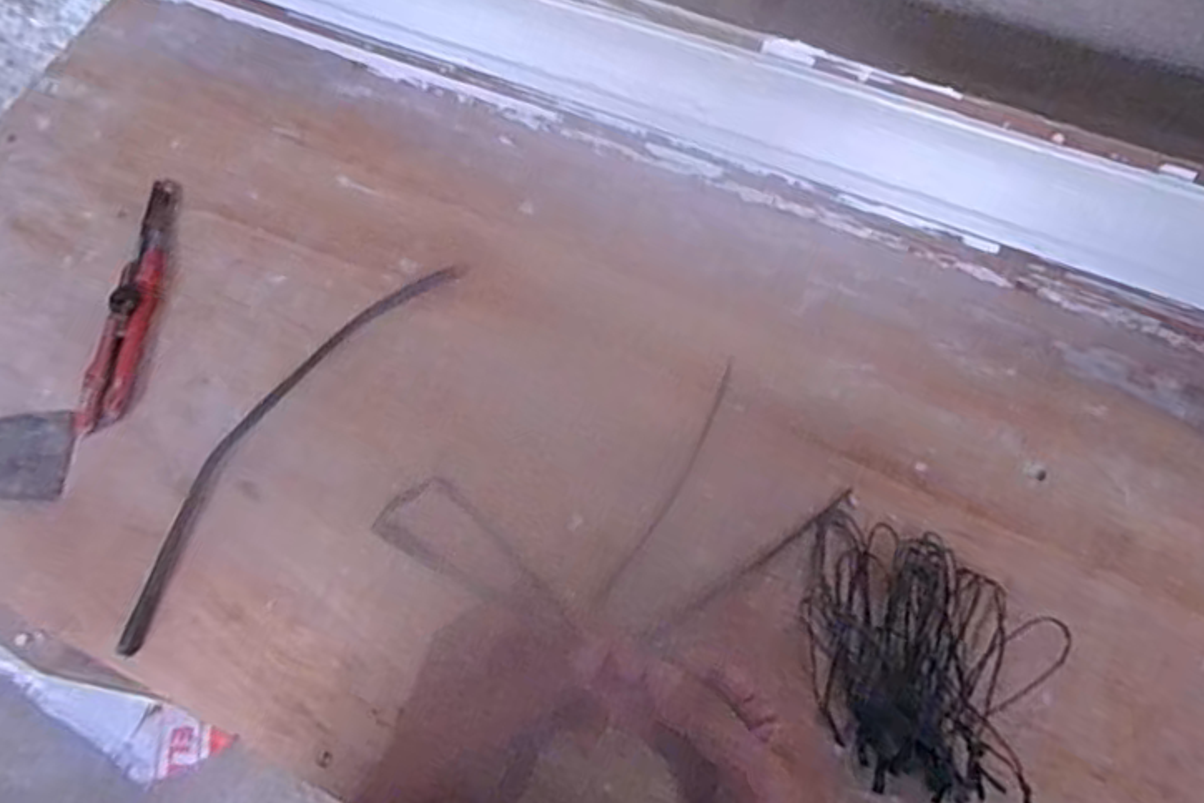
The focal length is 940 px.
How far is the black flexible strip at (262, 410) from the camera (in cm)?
61.0
